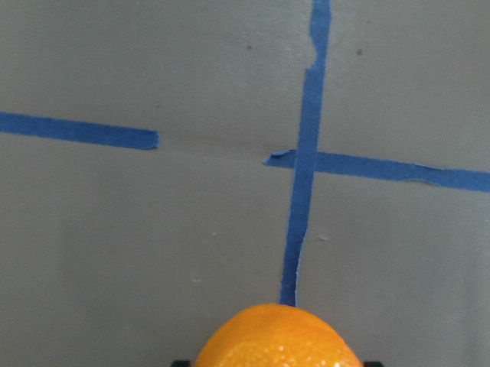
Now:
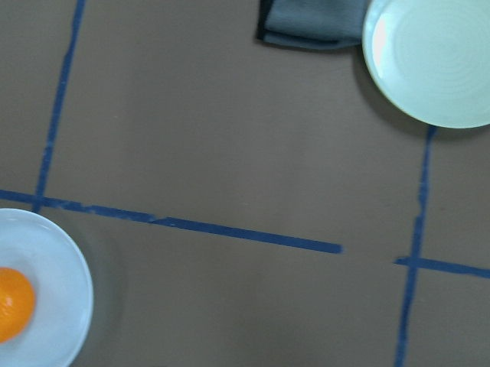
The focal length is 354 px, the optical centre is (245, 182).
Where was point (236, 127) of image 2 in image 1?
out of view
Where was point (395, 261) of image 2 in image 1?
[269, 161]
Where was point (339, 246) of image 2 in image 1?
[152, 134]
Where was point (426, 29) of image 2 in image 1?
out of view
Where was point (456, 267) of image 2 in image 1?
[391, 167]
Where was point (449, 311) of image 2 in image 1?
[378, 254]
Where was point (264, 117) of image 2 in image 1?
out of view
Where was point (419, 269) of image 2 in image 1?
[318, 175]
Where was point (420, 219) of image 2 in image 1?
[317, 73]
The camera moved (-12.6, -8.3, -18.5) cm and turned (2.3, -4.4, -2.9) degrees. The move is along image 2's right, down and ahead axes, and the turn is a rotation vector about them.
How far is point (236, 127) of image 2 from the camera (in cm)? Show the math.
Match in image 1: out of view, so can't triangulate
Depth ≈ 37.8 cm
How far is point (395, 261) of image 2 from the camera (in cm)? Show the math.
Match in image 1: (269, 161)
Lens distortion: small
Corrected for the turn = (269, 161) rotated by (-2.3, 4.4, 2.9) degrees = (297, 177)
Shift in x = 297 - 395 = -98 px
Pixels from centre = 297 - 245 = 52 px
Depth = (focal length × move right - pixels from centre × move ahead) / shift = (354 × (-12.6) - 52 × (-18.5)) / (-98) = (-4460.4 - (-962)) / (-98) = -3498.4 / (-98) = 35.7 cm
